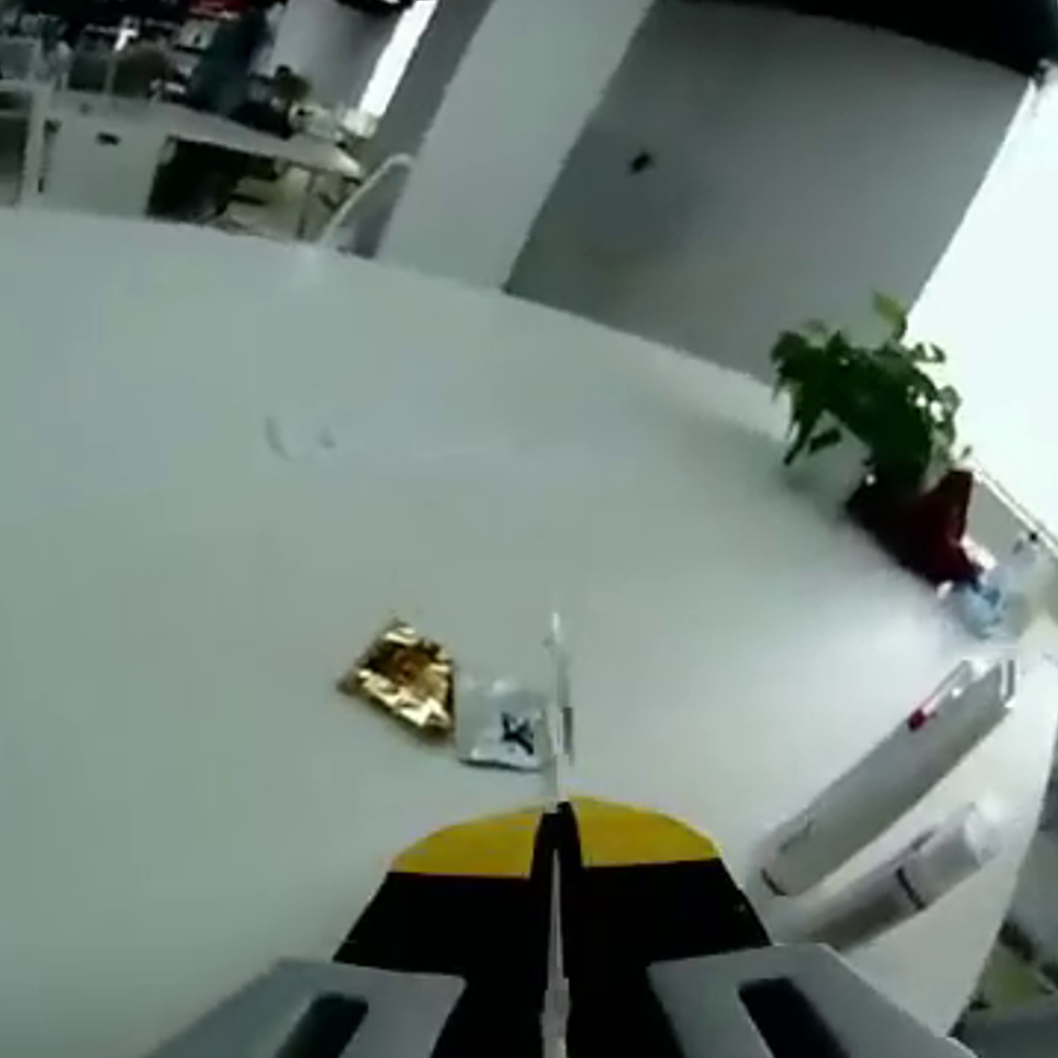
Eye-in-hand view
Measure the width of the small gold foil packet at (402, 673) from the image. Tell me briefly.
The estimated width of the small gold foil packet at (402, 673) is 0.053m.
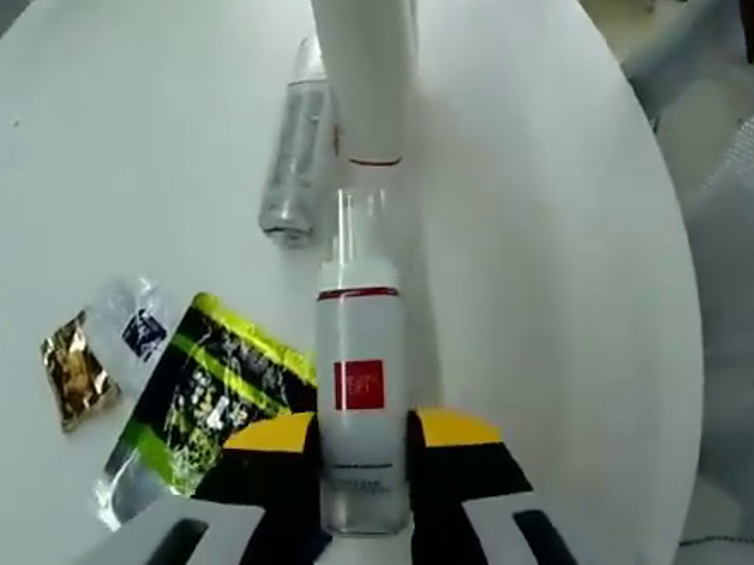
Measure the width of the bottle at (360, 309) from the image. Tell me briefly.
The estimated width of the bottle at (360, 309) is 0.027m.
